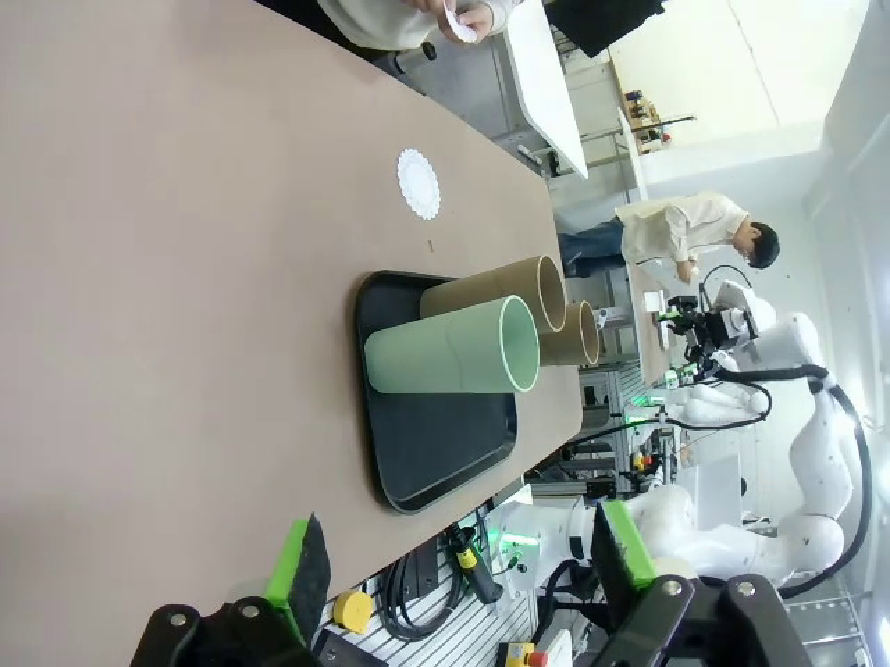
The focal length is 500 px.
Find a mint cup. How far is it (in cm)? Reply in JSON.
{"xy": [454, 363], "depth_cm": 43.6}
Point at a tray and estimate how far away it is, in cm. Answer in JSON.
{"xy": [438, 459], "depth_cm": 59.3}
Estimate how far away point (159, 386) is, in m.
0.31
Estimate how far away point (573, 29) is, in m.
3.43
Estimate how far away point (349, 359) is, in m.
0.48
